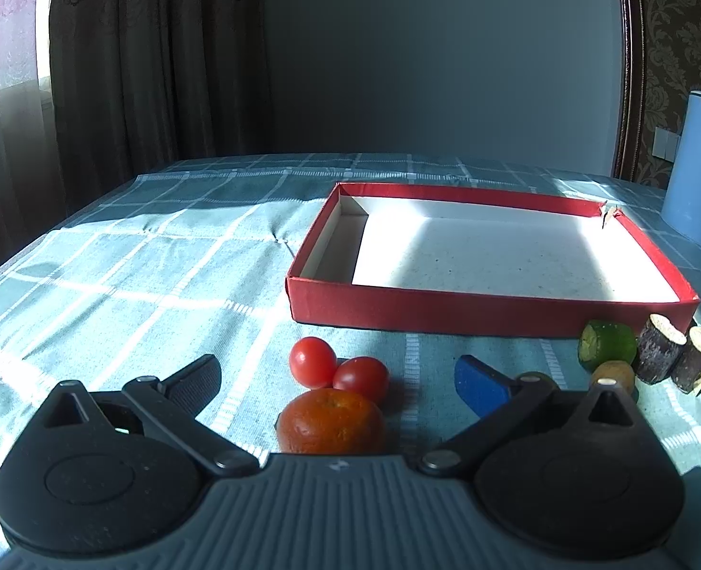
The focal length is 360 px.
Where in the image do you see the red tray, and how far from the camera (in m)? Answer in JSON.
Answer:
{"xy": [486, 310], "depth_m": 0.199}

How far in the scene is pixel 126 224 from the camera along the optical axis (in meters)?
0.38

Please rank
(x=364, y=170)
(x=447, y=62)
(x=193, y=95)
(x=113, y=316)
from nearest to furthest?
(x=113, y=316) < (x=364, y=170) < (x=193, y=95) < (x=447, y=62)

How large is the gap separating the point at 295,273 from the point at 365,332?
0.06 m

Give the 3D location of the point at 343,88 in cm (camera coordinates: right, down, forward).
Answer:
(-1.9, -68.4, 111.0)

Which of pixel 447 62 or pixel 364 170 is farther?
pixel 447 62

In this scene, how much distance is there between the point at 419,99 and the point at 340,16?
1.352 feet

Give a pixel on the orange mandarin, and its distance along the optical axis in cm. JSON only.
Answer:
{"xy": [331, 421], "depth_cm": 12.8}

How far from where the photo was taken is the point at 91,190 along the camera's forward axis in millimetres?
723

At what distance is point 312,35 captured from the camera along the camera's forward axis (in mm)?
1035

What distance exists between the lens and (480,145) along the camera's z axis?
1.05m

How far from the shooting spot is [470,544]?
1.61 inches

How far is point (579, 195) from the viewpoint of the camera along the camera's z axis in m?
0.46

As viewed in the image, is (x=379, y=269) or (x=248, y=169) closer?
(x=379, y=269)

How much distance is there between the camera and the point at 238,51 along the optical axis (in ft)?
3.32

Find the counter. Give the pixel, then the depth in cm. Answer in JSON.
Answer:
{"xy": [124, 274], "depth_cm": 27.8}

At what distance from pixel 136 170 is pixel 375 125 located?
2.598 feet

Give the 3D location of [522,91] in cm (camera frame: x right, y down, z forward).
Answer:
(54.5, -59.9, 89.9)

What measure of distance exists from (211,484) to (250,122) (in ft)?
4.45

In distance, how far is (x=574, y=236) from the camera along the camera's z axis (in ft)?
1.07
